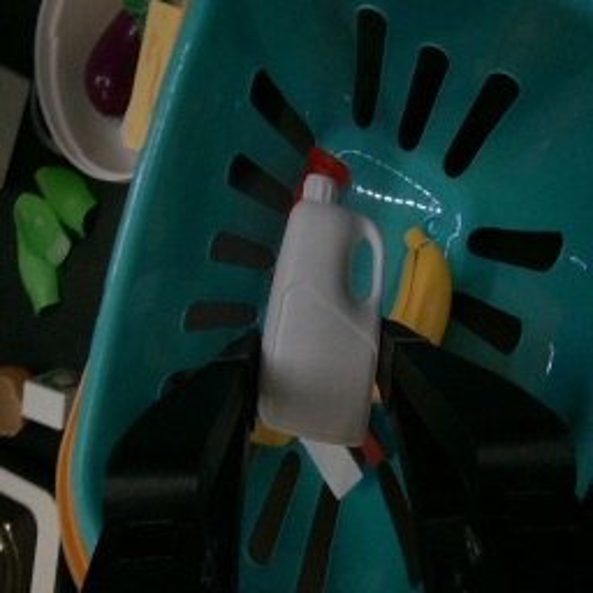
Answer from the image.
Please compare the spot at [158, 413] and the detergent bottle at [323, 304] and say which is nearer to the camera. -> The spot at [158, 413] sits closer.
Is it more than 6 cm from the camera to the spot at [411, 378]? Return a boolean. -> true
